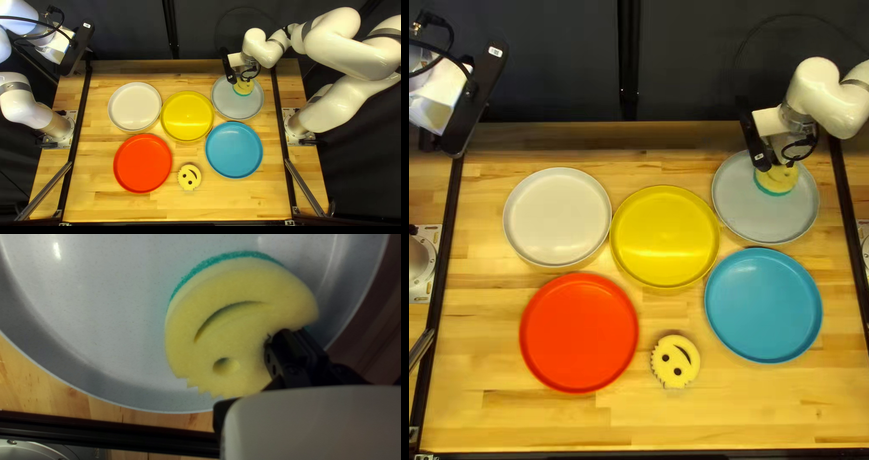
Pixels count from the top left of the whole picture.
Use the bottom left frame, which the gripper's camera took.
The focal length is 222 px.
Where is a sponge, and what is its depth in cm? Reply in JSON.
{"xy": [259, 284], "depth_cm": 12.6}
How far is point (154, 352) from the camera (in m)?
0.188
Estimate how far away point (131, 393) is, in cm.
19.4
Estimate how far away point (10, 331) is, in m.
0.155
